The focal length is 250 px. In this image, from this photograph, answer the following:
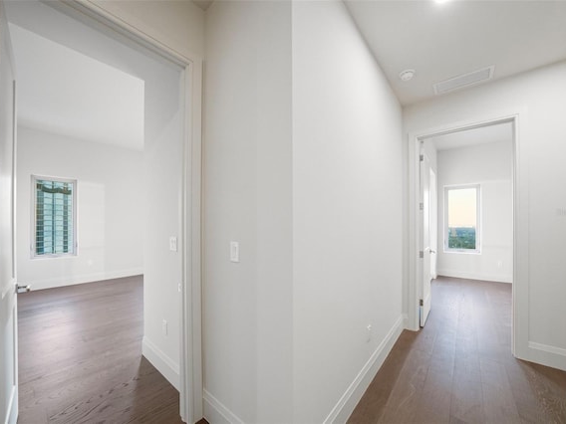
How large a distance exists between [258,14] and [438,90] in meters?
2.37

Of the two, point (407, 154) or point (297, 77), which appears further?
point (407, 154)

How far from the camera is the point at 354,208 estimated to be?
73.0 inches

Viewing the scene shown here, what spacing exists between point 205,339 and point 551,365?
309cm

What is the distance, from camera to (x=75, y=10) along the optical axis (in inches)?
45.4

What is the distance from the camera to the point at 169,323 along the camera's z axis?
2081mm

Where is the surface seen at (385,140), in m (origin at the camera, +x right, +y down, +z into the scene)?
(1.03, -0.72, 2.57)

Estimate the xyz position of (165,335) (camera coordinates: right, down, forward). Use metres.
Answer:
(-1.03, 1.08, 2.13)

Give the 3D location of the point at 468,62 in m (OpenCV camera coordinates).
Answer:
(1.71, -1.39, 2.38)

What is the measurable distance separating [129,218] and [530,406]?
698cm

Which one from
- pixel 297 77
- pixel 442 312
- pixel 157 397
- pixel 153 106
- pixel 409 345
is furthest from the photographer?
pixel 442 312

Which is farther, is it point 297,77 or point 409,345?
point 409,345

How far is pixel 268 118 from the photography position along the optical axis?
4.30 ft

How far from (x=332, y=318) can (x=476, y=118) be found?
107 inches

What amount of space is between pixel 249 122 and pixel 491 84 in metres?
2.82

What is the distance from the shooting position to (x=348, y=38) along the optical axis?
71.1 inches

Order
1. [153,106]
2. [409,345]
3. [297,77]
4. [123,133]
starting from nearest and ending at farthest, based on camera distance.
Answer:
[297,77]
[153,106]
[409,345]
[123,133]

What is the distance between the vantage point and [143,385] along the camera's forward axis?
199 centimetres

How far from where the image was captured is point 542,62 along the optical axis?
2390 millimetres

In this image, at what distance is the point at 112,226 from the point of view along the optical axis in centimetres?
561

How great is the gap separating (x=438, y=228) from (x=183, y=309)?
20.3 ft

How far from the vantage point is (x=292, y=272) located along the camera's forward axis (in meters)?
1.20

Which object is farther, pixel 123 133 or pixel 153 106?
pixel 123 133
